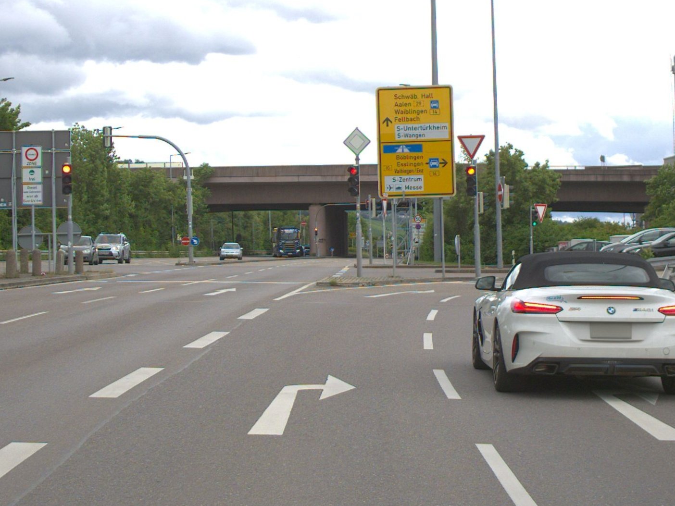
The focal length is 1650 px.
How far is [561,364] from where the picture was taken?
14.2 m

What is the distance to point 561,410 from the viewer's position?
46.8 feet

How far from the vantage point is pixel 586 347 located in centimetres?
1413

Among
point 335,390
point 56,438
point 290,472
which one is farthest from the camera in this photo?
point 335,390

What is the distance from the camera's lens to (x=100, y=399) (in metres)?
14.2

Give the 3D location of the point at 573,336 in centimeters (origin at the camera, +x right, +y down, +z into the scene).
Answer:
(202, 71, 1417)

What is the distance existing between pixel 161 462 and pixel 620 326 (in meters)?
5.07

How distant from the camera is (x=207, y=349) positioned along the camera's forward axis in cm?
2012

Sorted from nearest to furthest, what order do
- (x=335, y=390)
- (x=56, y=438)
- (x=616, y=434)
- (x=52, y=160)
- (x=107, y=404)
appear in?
(x=56, y=438) → (x=616, y=434) → (x=107, y=404) → (x=335, y=390) → (x=52, y=160)

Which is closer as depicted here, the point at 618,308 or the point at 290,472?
the point at 290,472

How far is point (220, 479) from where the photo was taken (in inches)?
390

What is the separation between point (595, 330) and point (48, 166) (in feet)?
115

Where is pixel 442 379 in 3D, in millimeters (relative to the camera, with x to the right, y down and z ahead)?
(1068, 1277, 16792)

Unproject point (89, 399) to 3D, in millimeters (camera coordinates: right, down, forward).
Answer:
(-2129, 1244, 14084)

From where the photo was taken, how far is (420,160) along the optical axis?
159ft

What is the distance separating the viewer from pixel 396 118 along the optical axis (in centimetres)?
4856

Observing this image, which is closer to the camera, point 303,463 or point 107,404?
point 303,463

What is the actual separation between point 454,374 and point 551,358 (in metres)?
3.10

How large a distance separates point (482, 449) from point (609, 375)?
114 inches

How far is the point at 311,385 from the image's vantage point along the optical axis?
1591 centimetres

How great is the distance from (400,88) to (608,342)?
3474 cm

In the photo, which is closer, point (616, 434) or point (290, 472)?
point (290, 472)

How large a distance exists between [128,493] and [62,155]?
1642 inches
